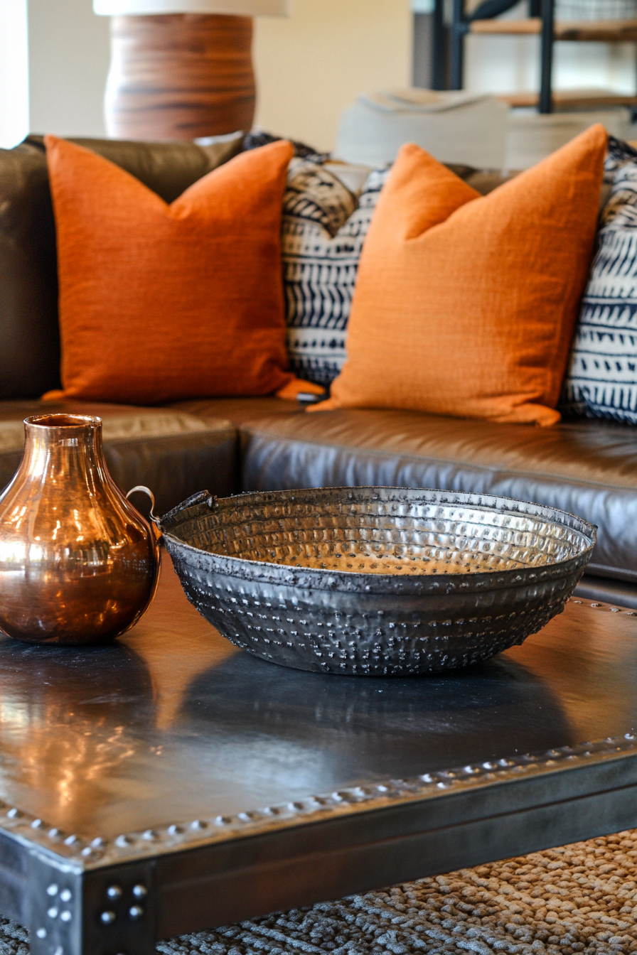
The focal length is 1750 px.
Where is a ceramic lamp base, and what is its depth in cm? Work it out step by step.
Location: (180, 77)
Edges: (107, 88), (250, 65)
Size in the image = √((250 - 107)² + (88 - 65)²) = 145 px
Actual size ≈ 33.1 cm
Depth = focal length · actual size / size in the image = 1750 · 33.1 / 145 = 399.5 cm
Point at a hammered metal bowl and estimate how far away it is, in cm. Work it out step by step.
Location: (375, 575)
Edges: (175, 568), (581, 575)
Size in the image = √((581 - 175)² + (575 - 568)²) = 406 px
Actual size ≈ 37.3 cm
Depth = focal length · actual size / size in the image = 1750 · 37.3 / 406 = 160.8 cm
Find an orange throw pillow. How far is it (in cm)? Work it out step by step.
Location: (473, 288)
Edges: (384, 406), (598, 125)
Size in the image = √((598 - 384)² + (406 - 125)²) = 353 px
Actual size ≈ 54.5 cm
Depth = focal length · actual size / size in the image = 1750 · 54.5 / 353 = 270.2 cm
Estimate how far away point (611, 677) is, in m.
1.634
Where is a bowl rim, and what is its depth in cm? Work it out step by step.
Location: (362, 578)
Edges: (167, 543), (591, 551)
Size in the image = √((591 - 167)² + (551 - 543)²) = 424 px
Actual size ≈ 38.1 cm
Depth = focal length · actual size / size in the image = 1750 · 38.1 / 424 = 157.3 cm
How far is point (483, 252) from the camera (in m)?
2.677
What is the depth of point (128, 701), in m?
1.558
